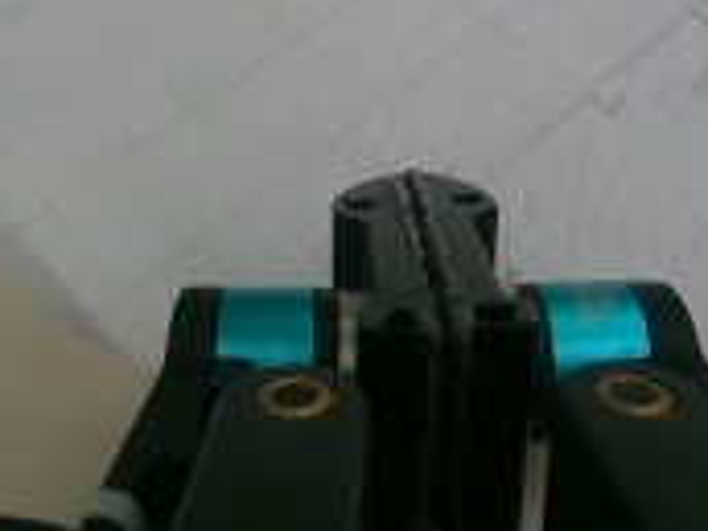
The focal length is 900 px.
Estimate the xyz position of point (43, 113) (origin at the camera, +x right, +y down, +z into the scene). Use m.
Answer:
(-0.049, -0.024, 0.137)

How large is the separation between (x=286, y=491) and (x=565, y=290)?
0.03 meters

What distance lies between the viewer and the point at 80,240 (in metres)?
0.13

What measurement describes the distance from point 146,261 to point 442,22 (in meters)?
0.06

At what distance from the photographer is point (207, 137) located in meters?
0.13

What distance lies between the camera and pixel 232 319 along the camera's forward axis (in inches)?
3.11

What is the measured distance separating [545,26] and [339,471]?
98mm

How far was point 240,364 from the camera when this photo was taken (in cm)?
7.7

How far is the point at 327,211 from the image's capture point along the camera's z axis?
4.95 inches

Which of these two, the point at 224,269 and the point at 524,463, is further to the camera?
the point at 224,269

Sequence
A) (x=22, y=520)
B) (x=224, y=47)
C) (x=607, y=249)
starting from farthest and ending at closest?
(x=224, y=47) > (x=607, y=249) > (x=22, y=520)

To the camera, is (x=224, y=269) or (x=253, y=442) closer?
(x=253, y=442)

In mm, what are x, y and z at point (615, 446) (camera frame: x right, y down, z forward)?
(18, 13, 64)

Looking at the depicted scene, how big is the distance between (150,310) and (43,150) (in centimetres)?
3.4

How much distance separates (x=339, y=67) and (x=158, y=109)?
0.03 meters

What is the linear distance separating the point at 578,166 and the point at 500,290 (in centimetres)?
5.5

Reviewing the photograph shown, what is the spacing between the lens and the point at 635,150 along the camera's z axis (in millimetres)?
128

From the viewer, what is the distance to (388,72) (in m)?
0.14

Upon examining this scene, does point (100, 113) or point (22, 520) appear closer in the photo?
point (22, 520)

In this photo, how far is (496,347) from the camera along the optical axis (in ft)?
0.24

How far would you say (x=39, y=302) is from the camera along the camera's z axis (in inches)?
4.63

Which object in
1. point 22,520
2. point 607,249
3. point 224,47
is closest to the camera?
point 22,520

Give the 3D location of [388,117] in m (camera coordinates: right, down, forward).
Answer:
(0.005, -0.022, 0.133)
